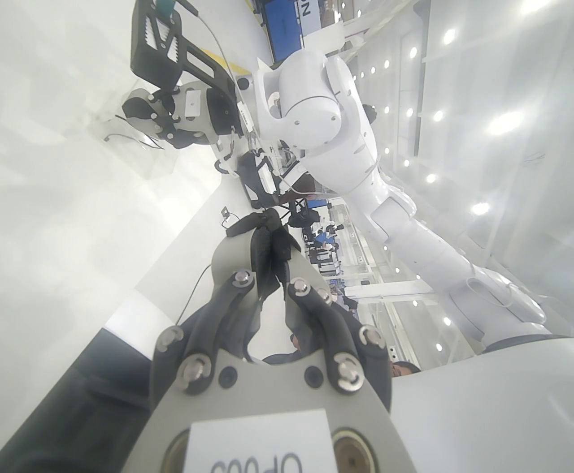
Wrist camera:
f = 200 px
**Can you estimate how far the spot at pixel x=133, y=161 is from the spot at pixel x=270, y=57 (m)? Answer in a sentence.**
The vector from the spot at pixel x=270, y=57 to the spot at pixel x=133, y=161 has a length of 6.47 metres.

**Can you estimate how far the spot at pixel x=144, y=327 is from the spot at pixel x=415, y=315 (m)? Answer in a sentence.**
The vector from the spot at pixel x=415, y=315 to the spot at pixel x=144, y=327 has a length of 5.85 metres.

**Can you estimate how far the spot at pixel x=382, y=41 is from the spot at pixel x=496, y=199 (m)? Answer in a sentence.**
The vector from the spot at pixel x=496, y=199 to the spot at pixel x=382, y=41 has a length of 4.83 metres.

